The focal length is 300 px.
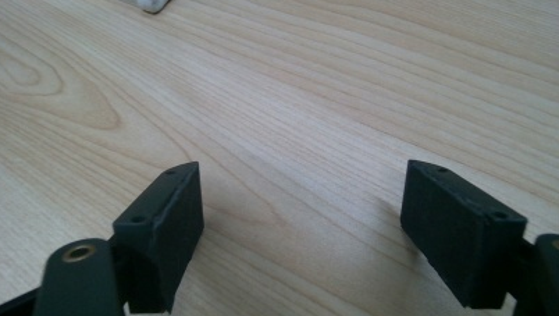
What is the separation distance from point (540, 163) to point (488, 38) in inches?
2.88

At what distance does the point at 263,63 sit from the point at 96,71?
0.260 ft

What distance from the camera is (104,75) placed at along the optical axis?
0.461 feet

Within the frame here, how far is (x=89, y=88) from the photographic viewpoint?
0.137 metres

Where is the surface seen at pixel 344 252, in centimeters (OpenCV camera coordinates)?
(2.2, 3.2, 10.3)

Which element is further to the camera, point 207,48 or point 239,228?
point 207,48

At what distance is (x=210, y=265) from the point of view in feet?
0.329

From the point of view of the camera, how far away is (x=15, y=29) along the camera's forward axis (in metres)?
0.156

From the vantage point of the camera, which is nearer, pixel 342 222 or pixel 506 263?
pixel 506 263

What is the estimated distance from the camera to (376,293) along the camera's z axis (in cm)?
9.7

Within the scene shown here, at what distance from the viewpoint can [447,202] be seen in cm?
7.1

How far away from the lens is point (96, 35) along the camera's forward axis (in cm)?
15.4

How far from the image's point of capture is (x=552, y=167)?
0.394 feet

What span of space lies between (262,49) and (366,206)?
0.091 m

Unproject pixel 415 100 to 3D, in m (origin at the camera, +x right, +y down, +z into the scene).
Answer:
(0.061, -0.025, 0.135)

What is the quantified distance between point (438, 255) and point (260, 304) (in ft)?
0.178

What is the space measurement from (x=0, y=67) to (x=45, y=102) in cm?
3.6

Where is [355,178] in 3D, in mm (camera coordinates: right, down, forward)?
(29, 8, 116)

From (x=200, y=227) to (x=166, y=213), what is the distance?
0.040 meters

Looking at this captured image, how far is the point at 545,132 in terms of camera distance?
128 mm

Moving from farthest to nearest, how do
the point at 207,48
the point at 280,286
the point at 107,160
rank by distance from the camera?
the point at 207,48 > the point at 107,160 > the point at 280,286

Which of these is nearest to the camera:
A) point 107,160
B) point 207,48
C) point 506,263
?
point 506,263

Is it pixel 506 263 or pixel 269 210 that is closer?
pixel 506 263
